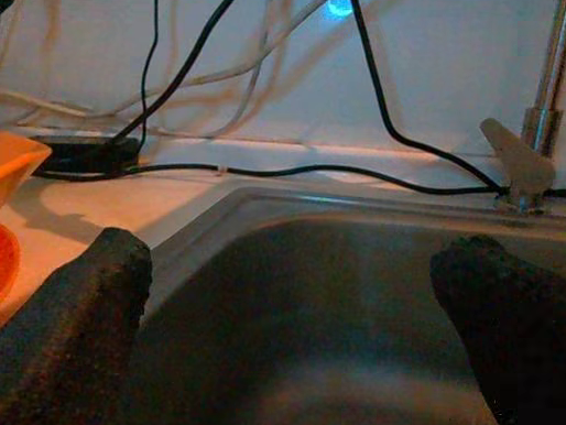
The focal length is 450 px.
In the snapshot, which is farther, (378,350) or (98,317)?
(378,350)

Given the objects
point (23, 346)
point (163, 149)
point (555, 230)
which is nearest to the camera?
point (23, 346)

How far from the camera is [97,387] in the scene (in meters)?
0.071

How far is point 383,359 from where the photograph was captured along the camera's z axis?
414 mm

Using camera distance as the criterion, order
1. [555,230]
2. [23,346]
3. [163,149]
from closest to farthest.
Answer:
[23,346], [555,230], [163,149]

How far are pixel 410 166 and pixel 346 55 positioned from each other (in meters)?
0.124

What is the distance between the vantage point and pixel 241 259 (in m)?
0.352

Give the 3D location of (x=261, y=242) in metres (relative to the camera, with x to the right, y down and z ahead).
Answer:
(-0.018, 0.025, 0.372)

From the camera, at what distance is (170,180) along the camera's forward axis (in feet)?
1.533

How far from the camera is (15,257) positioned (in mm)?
236

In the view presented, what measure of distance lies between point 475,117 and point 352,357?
0.249 m

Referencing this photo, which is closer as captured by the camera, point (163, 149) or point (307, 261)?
point (307, 261)

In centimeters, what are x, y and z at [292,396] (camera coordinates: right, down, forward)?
(0.8, 16.5, 40.0)

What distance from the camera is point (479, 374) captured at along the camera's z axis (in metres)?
0.089

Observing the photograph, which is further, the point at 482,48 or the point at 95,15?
the point at 95,15

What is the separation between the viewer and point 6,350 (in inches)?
2.36

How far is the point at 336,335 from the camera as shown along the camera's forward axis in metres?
0.412

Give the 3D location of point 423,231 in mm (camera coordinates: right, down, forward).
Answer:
(118, 16, 379)

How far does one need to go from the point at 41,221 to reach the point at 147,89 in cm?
21.1

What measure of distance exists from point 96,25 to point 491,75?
40.7cm

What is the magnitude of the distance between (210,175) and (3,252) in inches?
10.55

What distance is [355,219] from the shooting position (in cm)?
39.0

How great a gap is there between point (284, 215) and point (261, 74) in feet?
0.522
